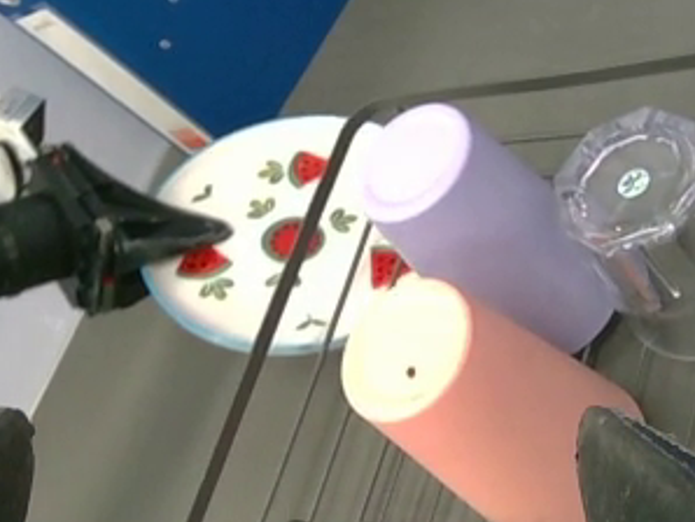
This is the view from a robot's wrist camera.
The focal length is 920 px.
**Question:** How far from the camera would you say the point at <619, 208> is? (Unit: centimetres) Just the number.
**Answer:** 37.0

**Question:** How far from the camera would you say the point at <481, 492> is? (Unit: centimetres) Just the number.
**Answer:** 37.0

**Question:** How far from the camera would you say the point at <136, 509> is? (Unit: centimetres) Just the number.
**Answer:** 64.2

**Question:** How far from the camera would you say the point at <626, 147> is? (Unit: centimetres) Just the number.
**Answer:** 38.1

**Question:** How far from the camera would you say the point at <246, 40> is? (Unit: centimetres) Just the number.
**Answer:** 74.8

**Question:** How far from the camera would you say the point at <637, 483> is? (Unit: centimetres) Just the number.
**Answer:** 12.3

